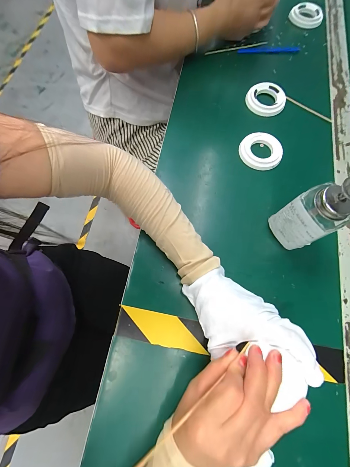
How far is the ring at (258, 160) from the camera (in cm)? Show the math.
Edge pixels: (238, 151), (283, 151)
True span ≈ 7.7 cm
Span in pixels = 283 − 238 = 45 px
Focal length ≈ 210 px
Distance = focal length × true span ÷ span in pixels = 210 × 7.7 ÷ 45 = 35.9 cm
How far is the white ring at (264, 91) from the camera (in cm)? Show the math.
Edge pixels: (244, 99), (286, 99)
True span ≈ 7.9 cm
Span in pixels = 286 − 244 = 42 px
Distance = focal length × true span ÷ span in pixels = 210 × 7.9 ÷ 42 = 39.5 cm
